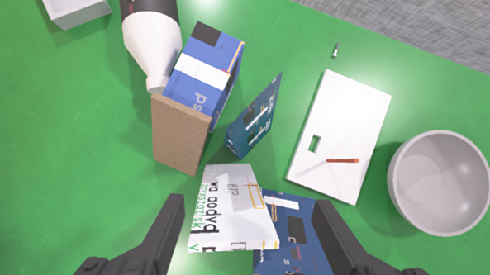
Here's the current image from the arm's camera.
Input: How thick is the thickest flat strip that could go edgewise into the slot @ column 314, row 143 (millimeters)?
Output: 13
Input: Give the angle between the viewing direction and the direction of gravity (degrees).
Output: 9
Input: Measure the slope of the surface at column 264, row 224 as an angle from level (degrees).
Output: 71
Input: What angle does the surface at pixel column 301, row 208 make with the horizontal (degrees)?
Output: 47
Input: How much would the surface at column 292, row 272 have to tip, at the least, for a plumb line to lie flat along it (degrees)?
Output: 47
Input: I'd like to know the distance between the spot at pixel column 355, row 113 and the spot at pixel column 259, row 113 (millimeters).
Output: 186
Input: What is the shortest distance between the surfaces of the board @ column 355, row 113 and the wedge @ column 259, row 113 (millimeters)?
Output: 44
